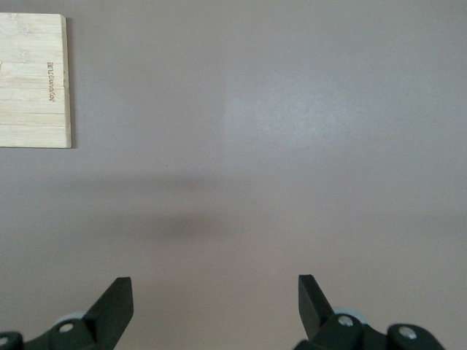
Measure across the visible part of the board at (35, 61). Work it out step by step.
Actual size ≈ 23.5 cm
Endpoints: (35, 14), (35, 146)
Size in the image = 146 - 14 = 132 px
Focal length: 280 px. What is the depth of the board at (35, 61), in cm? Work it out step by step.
Distance from the camera = focal length * actual size / size in the image = 280 * 23.5 / 132 = 49.8 cm
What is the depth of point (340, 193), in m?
0.55
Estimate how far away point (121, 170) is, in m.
0.55
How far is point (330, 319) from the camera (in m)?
0.11
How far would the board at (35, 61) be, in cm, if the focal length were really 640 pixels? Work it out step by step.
Distance from the camera = focal length * actual size / size in the image = 640 * 23.5 / 132 = 113.9 cm
